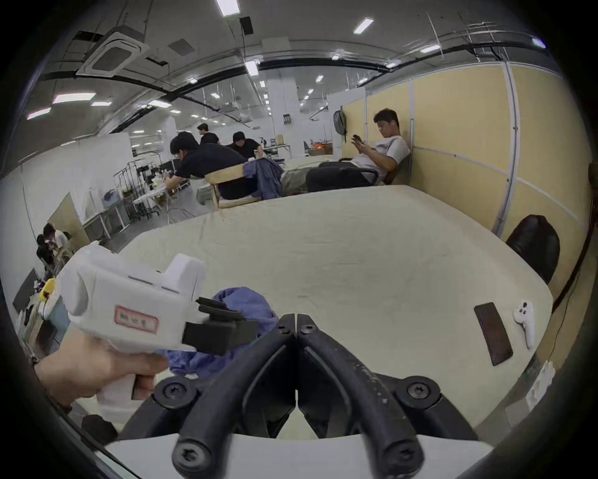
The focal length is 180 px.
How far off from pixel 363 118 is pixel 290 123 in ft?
14.31

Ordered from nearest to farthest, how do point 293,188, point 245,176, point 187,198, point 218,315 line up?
point 218,315 < point 245,176 < point 293,188 < point 187,198

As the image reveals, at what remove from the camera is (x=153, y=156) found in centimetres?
460.1

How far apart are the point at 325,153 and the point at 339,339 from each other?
6.59 metres

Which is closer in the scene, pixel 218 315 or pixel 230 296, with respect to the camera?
pixel 218 315

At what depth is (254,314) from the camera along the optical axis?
0.29m

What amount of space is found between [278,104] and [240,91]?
6.241 ft

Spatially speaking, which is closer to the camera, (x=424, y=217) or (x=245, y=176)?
(x=424, y=217)

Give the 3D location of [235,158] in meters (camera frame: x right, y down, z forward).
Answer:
(-0.466, -0.592, 1.152)

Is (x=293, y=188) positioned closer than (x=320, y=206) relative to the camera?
No

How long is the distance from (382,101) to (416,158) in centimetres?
89.9

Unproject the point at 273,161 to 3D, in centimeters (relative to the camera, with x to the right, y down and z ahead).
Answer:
(-19.8, -59.5, 125.2)

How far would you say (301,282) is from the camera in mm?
442

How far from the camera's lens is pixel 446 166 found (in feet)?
2.97

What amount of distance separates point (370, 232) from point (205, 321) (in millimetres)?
568

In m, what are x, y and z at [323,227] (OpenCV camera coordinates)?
(0.093, -0.049, 0.667)

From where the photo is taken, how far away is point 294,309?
1.224 ft

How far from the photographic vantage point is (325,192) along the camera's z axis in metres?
1.02

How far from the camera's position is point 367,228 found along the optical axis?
620 mm

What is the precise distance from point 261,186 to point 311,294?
1006mm

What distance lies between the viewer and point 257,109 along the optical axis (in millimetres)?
5730

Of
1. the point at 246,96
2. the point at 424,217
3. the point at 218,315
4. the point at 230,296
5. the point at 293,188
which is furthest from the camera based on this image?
the point at 246,96

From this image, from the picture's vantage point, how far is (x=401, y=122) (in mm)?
1270
